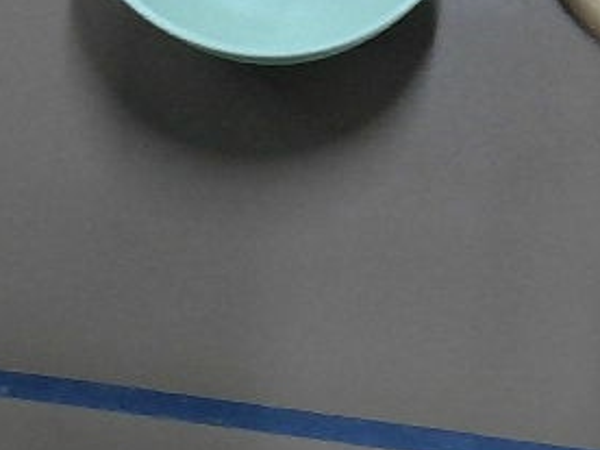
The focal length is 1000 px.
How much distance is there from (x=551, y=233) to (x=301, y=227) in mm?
93

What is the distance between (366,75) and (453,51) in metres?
0.034

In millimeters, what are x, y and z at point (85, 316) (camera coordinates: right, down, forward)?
(-79, 34, 370)

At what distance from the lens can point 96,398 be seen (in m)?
0.367

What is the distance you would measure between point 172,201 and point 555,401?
159 millimetres

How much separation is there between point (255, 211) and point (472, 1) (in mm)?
114

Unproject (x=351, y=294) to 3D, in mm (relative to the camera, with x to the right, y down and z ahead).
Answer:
(19, 26, 370)

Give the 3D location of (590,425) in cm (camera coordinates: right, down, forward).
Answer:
(10.7, 7.4, 36.3)

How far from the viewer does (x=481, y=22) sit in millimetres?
382

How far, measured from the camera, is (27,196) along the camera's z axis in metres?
0.376

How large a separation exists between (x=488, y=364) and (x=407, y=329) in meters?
0.032

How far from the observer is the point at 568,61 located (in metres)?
0.380

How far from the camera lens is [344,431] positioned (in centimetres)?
36.4

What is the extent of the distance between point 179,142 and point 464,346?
13.0 centimetres

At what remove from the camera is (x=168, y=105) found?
37.9cm

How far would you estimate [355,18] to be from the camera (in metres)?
0.360

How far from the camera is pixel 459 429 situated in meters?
0.363

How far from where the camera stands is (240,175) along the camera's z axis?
0.376 metres
